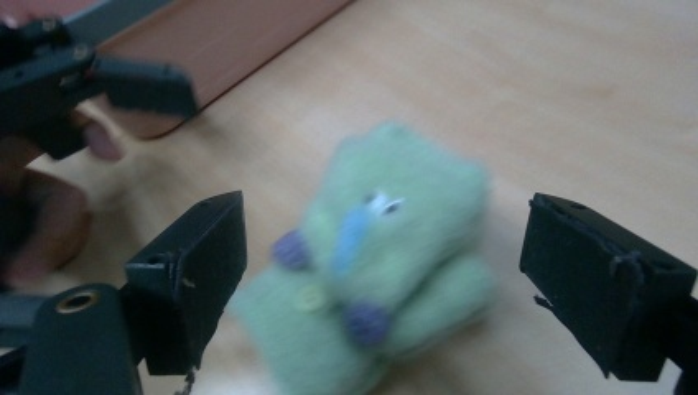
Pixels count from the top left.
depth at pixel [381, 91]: 9.5 in.
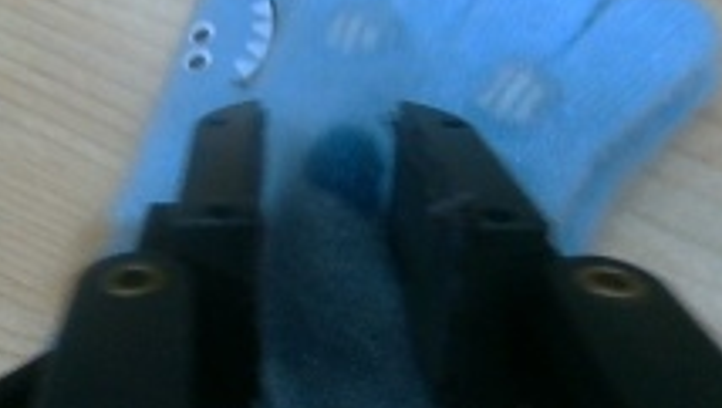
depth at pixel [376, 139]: 4.0 in.
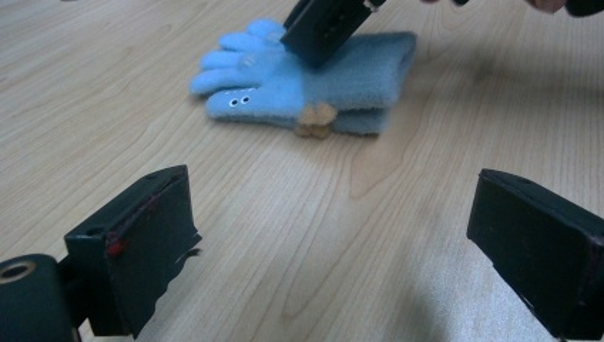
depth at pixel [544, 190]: 3.0 in.
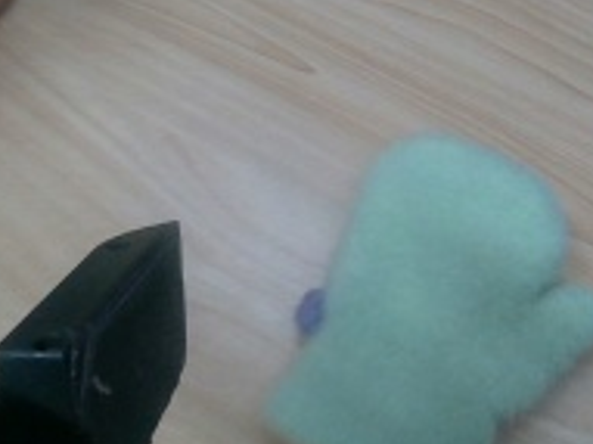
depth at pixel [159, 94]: 10.7 in.
